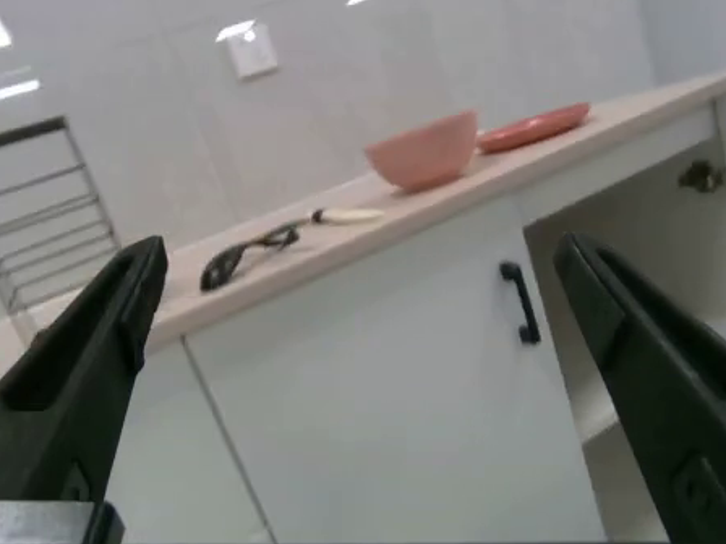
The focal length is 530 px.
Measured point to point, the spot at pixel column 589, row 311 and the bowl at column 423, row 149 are 21.4 inches apart.
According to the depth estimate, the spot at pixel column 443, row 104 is 50.1 inches from the camera.
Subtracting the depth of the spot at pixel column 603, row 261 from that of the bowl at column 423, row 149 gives 20.5 inches.
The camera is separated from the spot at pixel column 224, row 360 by 19.7 inches.
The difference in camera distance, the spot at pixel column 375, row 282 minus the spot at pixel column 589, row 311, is 17.3 inches.
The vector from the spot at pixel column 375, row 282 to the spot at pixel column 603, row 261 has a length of 17.4 inches.
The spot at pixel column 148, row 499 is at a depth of 18.9 inches.
